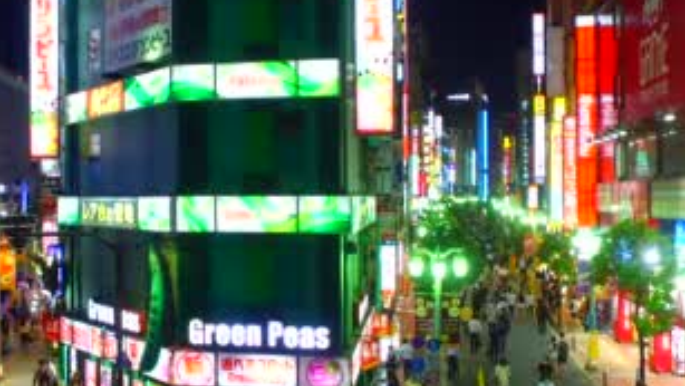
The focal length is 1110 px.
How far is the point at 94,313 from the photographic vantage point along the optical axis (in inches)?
1258

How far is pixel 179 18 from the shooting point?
27315mm

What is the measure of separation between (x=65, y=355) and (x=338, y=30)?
15.4 m

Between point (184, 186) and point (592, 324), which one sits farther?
point (592, 324)

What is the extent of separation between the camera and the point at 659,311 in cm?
3763

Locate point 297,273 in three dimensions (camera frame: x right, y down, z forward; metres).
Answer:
(-1.10, 1.96, 27.04)

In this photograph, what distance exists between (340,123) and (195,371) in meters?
6.97

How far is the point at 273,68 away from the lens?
2695 cm

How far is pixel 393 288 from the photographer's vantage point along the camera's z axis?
139 feet

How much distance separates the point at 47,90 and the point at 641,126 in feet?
94.4

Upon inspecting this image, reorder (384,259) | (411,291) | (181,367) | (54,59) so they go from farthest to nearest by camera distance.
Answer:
(411,291) > (384,259) > (54,59) > (181,367)

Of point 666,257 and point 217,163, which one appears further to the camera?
point 666,257

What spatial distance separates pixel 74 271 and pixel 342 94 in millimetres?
12300

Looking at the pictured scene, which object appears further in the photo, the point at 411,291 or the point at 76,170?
the point at 411,291

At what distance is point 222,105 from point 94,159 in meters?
7.77

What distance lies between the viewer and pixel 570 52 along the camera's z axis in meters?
79.6

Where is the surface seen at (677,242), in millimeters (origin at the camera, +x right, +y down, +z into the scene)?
(11182, 1659, 38602)

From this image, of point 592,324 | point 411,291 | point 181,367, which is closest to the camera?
point 181,367

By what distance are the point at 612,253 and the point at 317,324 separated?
18.1 metres

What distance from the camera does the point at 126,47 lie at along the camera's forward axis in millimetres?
29662

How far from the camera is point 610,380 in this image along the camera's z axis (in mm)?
42772

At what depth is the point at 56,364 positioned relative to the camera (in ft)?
140

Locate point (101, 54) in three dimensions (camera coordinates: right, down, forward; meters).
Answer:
(-7.09, -4.09, 32.11)
